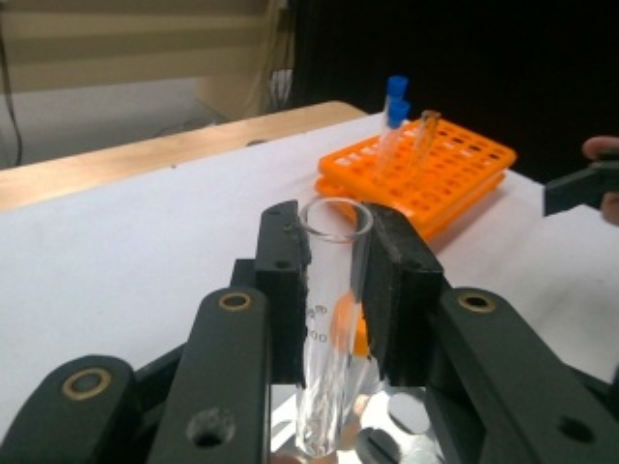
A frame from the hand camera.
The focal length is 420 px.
<question>The surface at (523, 234) and the surface at (39, 45): how much farther off is the second one? In cm, please.</question>
<answer>78 centimeters.</answer>
<question>The surface at (146, 86) is it farther from camera than the surface at (91, 105)? Write 1 for yes and 0 for no.</question>
<answer>1</answer>
<question>What depth would a depth sensor at the camera report for the surface at (188, 70)? In cm, please.</question>
<answer>163 centimeters.</answer>
